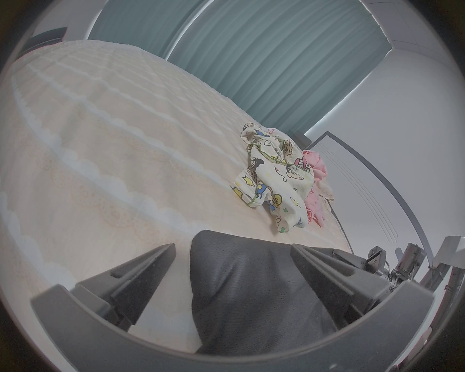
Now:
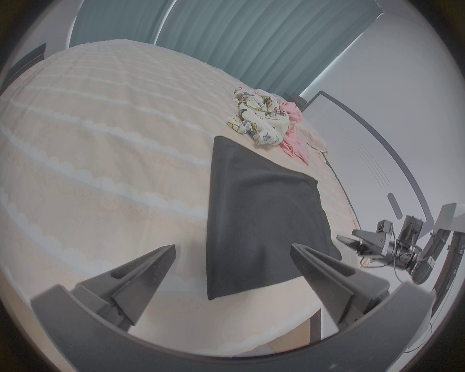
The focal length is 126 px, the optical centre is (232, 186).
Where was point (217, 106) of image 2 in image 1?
[219, 151]
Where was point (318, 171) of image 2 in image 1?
[328, 229]
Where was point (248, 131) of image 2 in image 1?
[264, 203]
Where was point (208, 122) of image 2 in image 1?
[199, 193]
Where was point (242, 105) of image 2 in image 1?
[254, 151]
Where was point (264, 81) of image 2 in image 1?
[269, 117]
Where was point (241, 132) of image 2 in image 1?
[255, 206]
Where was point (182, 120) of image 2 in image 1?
[142, 194]
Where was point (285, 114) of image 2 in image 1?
[309, 169]
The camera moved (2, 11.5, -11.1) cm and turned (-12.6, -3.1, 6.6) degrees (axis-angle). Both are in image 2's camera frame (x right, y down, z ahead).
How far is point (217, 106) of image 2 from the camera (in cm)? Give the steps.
Match in image 1: (219, 151)
Lens distortion: too large to triangulate
Estimated depth ≈ 31.4 cm
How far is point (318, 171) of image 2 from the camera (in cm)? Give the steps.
Match in image 1: (328, 229)
Lens distortion: too large to triangulate
Estimated depth ≈ 56.3 cm
